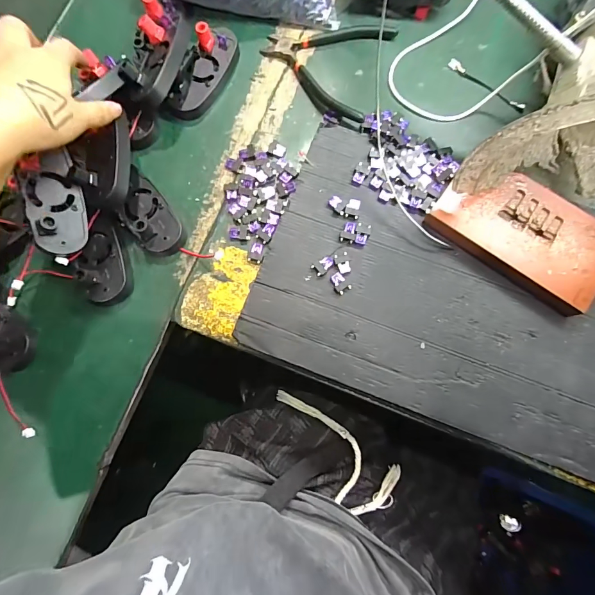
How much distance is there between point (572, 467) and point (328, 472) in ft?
0.78

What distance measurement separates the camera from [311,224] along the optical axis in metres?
0.38

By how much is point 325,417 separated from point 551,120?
344 mm

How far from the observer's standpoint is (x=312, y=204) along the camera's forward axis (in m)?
0.38

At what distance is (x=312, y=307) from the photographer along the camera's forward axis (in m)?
0.36

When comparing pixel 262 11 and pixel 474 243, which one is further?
pixel 262 11

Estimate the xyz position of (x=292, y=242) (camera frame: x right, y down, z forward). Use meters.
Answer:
(-0.006, -0.057, 0.373)

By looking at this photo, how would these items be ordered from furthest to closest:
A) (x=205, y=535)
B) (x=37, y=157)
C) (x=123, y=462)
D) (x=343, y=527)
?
(x=123, y=462) > (x=343, y=527) > (x=37, y=157) > (x=205, y=535)

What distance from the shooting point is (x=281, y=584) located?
0.32 meters

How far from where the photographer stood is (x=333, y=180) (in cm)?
38.6

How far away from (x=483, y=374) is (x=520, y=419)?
0.05 meters

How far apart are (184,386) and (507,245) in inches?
40.59

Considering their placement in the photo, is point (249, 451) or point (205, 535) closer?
point (205, 535)

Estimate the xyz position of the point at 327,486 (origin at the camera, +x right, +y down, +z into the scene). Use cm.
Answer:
(3.5, 21.9, 41.5)

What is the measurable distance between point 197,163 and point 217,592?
1.300 feet

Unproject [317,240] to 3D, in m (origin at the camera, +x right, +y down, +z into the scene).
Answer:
(0.020, -0.060, 0.372)

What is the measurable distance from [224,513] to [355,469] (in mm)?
164

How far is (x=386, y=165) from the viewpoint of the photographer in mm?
382

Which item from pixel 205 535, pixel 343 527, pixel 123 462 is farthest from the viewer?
pixel 123 462

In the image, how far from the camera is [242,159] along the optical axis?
394 millimetres

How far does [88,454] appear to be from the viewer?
0.34m

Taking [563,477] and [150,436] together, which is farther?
[150,436]

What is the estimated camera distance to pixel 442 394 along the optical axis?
34.1cm
